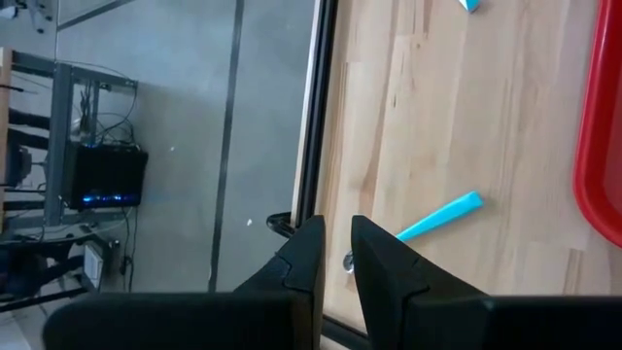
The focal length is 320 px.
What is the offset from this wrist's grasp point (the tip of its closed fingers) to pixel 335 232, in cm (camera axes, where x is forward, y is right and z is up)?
(35.0, 2.3, -6.1)

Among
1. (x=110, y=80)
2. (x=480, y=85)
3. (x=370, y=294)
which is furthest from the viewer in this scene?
(x=110, y=80)

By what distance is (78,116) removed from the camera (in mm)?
2654

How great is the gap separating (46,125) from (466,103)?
125.68 inches

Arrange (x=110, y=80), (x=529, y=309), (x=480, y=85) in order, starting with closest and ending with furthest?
1. (x=529, y=309)
2. (x=480, y=85)
3. (x=110, y=80)

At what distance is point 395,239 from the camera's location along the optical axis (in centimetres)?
8.6

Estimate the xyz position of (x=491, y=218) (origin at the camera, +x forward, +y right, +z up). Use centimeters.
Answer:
(34.1, 19.5, -4.4)

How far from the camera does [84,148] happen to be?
87.74 inches

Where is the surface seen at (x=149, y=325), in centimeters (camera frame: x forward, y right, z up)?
(3.5, -1.8, -1.6)

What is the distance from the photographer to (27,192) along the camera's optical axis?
2724mm

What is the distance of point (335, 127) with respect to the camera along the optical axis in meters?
0.462

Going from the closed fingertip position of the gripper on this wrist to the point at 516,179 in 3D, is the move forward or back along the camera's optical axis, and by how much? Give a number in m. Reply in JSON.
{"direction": "forward", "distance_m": 0.218}

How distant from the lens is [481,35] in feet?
1.148

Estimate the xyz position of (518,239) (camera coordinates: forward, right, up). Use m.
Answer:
(0.325, 0.215, -0.065)

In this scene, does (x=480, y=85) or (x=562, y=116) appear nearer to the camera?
(x=562, y=116)

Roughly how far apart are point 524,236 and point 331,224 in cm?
23.8

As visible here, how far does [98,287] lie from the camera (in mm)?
2798

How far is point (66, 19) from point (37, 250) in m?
2.804

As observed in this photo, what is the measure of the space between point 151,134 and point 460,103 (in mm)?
2664

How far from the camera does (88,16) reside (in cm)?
338.1

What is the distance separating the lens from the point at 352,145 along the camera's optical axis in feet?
1.464

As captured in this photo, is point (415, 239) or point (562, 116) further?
point (415, 239)

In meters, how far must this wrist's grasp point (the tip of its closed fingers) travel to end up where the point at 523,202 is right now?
0.298

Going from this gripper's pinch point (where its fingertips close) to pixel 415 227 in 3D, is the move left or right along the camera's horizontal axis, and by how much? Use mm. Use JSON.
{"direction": "right", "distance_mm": 114}

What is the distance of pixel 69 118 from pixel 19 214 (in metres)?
0.947

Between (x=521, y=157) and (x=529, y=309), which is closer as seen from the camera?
(x=529, y=309)

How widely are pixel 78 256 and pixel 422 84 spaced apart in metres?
3.760
